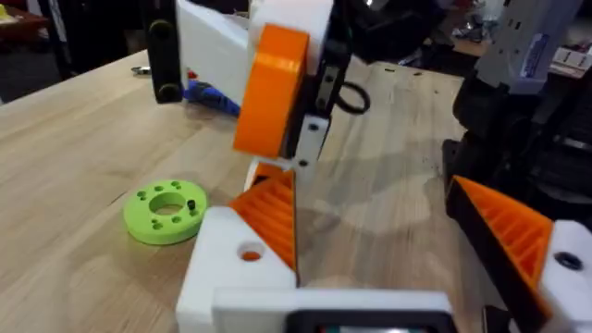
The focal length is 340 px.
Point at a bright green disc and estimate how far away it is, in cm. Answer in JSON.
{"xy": [161, 227], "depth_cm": 34.9}
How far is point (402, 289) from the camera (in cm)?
33.6
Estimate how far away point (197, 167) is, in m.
0.46
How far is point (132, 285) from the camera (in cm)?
31.0
